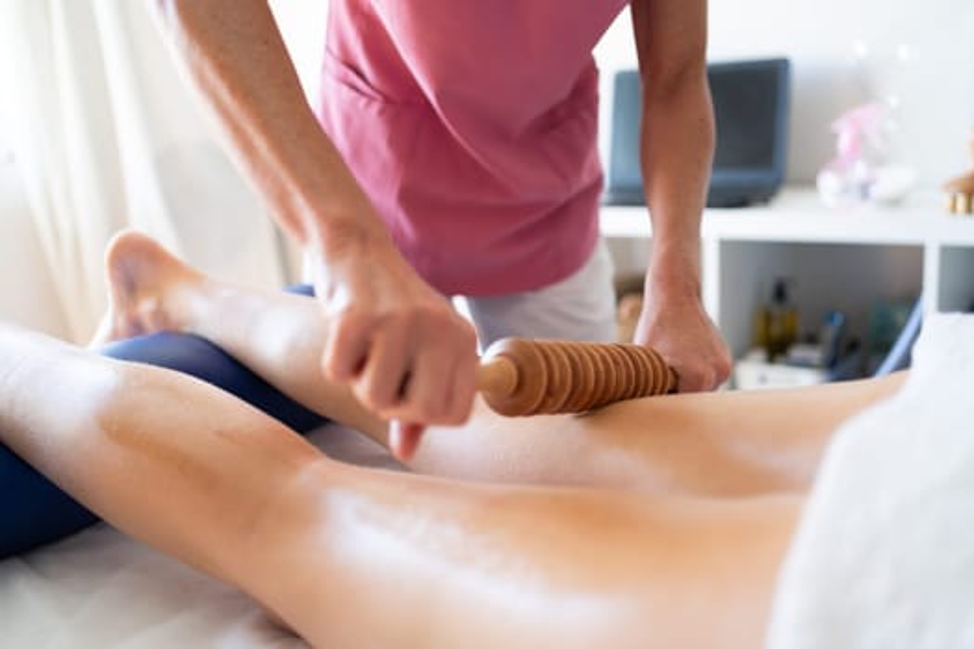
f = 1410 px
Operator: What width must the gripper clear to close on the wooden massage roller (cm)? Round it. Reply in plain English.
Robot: 7 centimetres wide.
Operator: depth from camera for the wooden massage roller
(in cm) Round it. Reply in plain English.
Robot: Somewhere near 137 centimetres.
